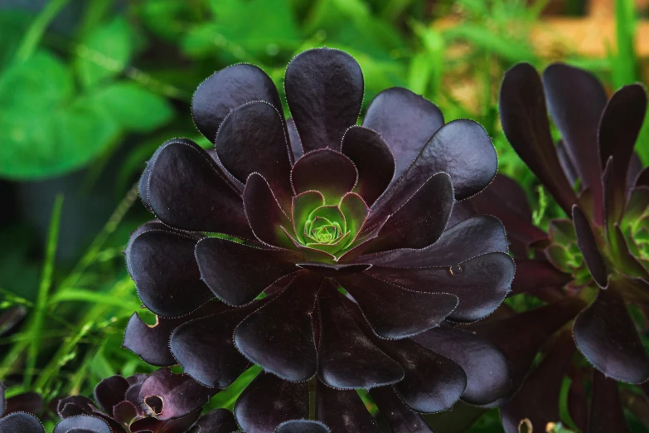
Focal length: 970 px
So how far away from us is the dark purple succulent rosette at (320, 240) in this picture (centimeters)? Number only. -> 39.8
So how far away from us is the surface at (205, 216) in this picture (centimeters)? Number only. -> 37.4
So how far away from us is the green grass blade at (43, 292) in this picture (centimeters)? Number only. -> 50.3
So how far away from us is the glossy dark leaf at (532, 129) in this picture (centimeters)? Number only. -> 43.4
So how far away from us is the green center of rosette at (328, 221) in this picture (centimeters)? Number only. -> 40.1
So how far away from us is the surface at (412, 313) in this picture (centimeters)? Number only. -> 35.9
